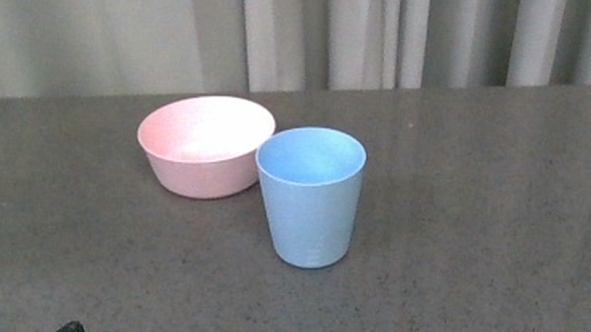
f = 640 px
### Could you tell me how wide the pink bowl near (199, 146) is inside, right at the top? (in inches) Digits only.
4.4

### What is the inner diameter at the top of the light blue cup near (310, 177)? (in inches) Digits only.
2.8

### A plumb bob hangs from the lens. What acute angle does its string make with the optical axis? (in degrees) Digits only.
58

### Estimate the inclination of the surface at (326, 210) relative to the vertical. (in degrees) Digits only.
9

